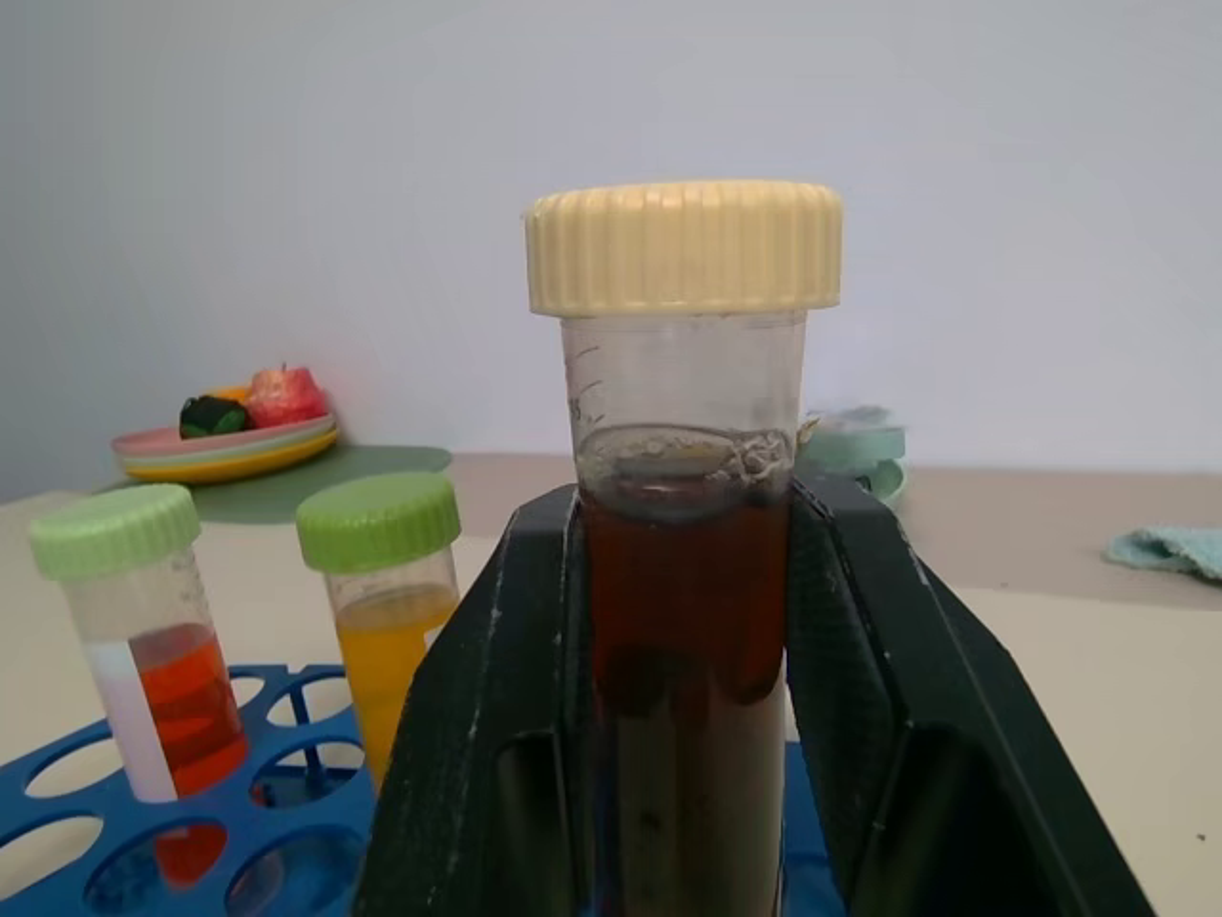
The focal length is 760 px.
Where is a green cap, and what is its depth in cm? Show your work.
Position in the image: (384, 520)
Edge pixels: (300, 538), (455, 505)
Span in the image = √((455 - 300)² + (538 - 505)²) = 158 px
Physical span ≈ 3.3 cm
Distance = focal length × physical span / span in the image = 760 × 3.3 / 158 = 15.9 cm
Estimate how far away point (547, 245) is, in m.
0.074
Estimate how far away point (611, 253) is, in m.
0.070
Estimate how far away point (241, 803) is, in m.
0.180
